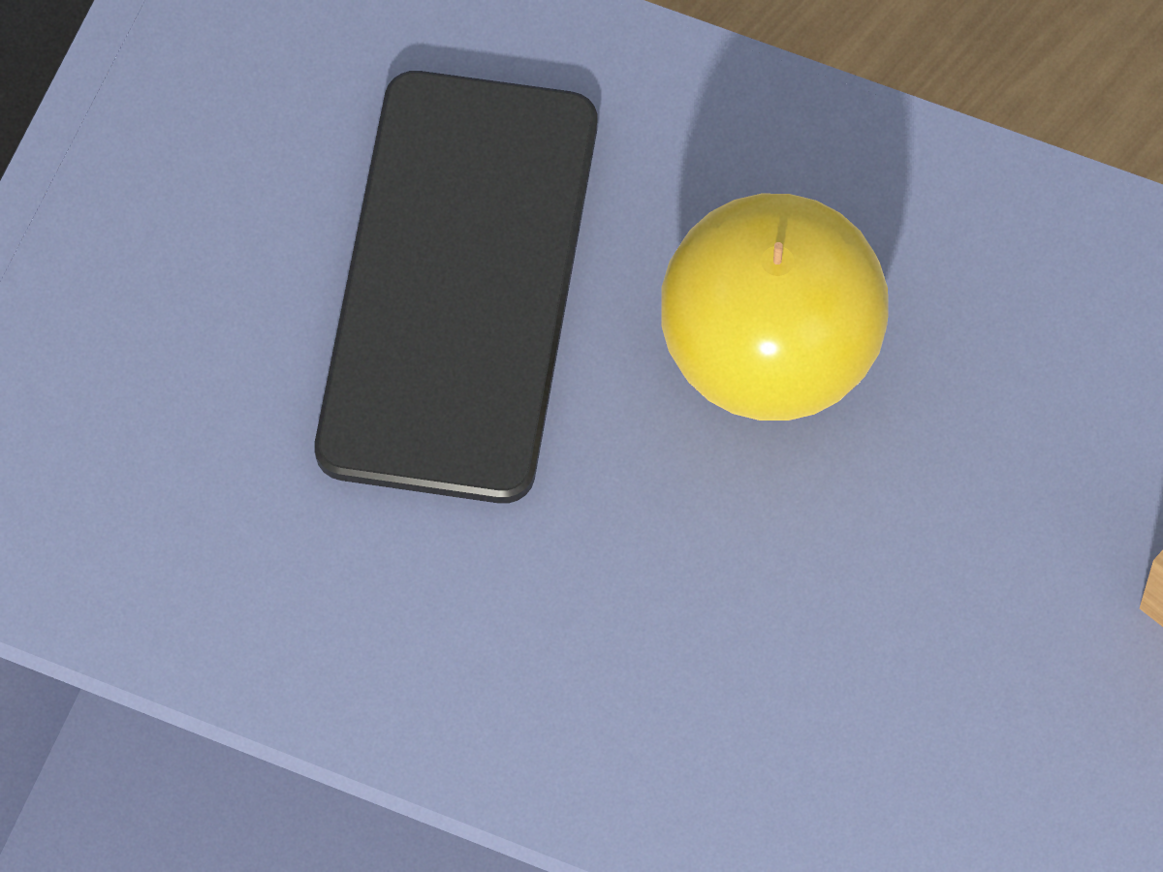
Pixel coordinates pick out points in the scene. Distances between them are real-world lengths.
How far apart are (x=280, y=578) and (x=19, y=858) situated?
330mm

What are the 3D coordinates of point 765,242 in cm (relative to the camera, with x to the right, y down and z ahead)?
(5.5, -5.8, 130.3)

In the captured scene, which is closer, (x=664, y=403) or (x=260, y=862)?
(x=664, y=403)

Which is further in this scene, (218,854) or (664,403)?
(218,854)

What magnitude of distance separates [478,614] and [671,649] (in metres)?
0.060

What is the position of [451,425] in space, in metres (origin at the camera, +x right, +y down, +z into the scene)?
(-0.040, -0.003, 1.340)

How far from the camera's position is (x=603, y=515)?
4.385 ft

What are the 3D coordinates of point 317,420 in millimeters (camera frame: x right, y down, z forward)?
(-82, -5, 1351)

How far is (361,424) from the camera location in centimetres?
134.1

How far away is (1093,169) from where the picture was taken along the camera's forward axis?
138.3cm

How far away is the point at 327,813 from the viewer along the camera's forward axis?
1622 mm

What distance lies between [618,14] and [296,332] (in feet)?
0.497

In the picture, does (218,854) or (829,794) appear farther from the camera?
(218,854)

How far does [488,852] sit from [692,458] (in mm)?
316

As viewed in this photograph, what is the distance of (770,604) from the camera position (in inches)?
52.14

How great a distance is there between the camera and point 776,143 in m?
1.387

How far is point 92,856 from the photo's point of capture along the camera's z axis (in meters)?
1.616

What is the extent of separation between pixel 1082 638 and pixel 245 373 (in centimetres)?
27.1

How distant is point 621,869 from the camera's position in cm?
129.1

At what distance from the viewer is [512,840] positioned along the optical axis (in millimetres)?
1295

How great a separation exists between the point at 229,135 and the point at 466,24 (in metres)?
0.085
